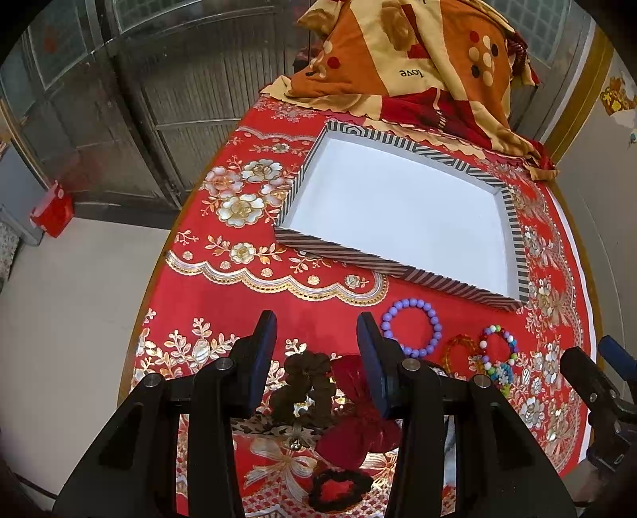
Tell me how far into the scene the spot at pixel (x=226, y=246) sits, measured from the camera.
A: 57.2 cm
B: 240.0 cm
C: 117.1 cm
D: 27.9 cm
D
Find the depth of the spot at pixel (x=269, y=432).
A: 16.7 cm
B: 32.5 cm
C: 8.6 cm
D: 4.4 cm
A
camera to the spot at pixel (x=392, y=442) distance pls
A: 16.5 cm
B: 33.2 cm
A
Can you tell how far the spot at pixel (x=471, y=307) is from the camera?
A: 56.6 cm
B: 25.4 cm
C: 38.0 cm
B
What's farther from the viewpoint: the spot at pixel (x=194, y=265) or the spot at pixel (x=213, y=159)?
A: the spot at pixel (x=194, y=265)
B: the spot at pixel (x=213, y=159)
B
What's the distance between the spot at pixel (x=213, y=159) and the spot at pixel (x=226, y=246)?
A: 30.0 cm
B: 15.9 cm
B
From the viewpoint of this shot, is the spot at pixel (x=300, y=304) under 40 cm away?
A: Yes
B: No
A
